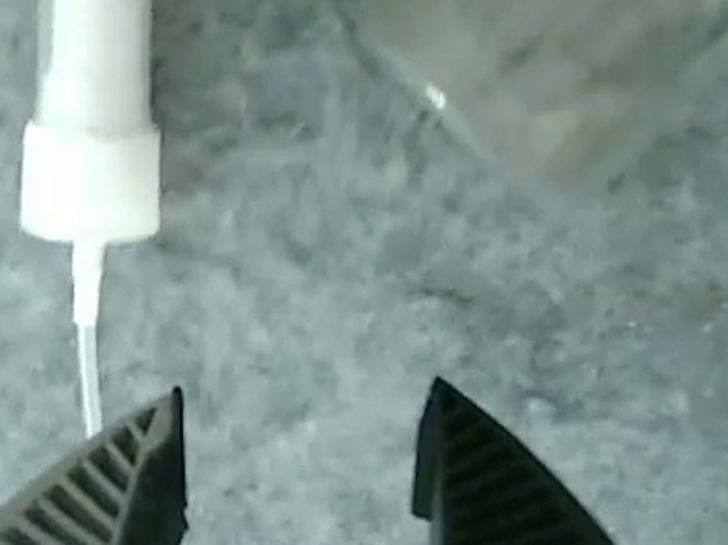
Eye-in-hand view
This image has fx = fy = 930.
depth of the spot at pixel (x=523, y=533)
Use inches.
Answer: 4.0
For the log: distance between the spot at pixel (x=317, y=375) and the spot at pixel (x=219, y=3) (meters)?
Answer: 0.070
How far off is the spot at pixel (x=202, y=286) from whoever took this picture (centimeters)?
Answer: 17.0
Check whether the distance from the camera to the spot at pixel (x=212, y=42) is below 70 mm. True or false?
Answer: false
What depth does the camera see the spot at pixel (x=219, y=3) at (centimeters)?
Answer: 15.3
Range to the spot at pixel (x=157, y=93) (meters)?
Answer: 0.158
